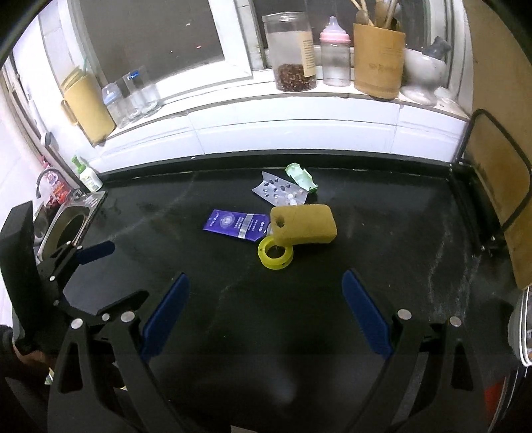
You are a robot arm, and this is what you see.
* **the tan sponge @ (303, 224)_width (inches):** 2.5
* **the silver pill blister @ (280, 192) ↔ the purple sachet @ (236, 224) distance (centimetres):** 11.1
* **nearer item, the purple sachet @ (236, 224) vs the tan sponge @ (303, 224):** tan sponge
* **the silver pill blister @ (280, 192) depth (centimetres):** 40.8
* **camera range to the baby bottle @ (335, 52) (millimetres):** 269
